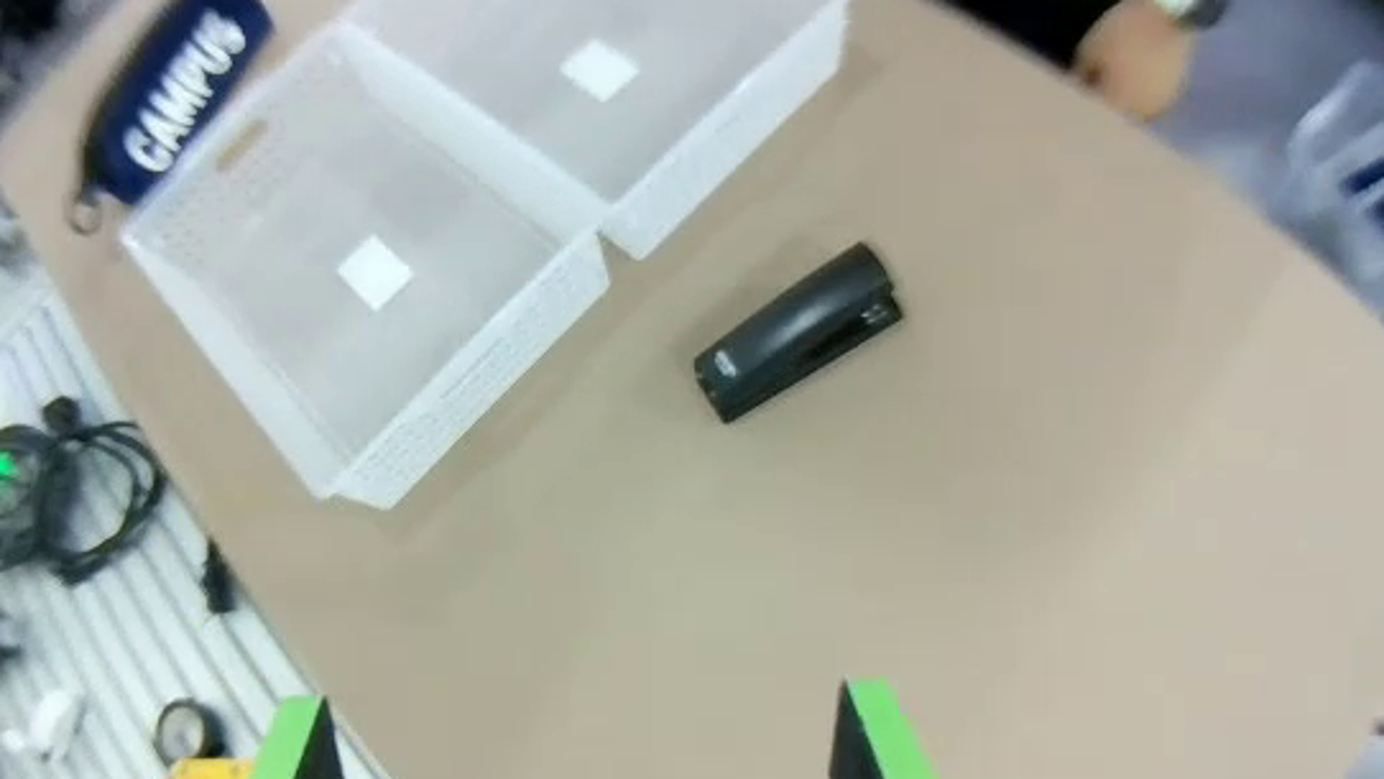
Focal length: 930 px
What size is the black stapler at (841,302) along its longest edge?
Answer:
4 in
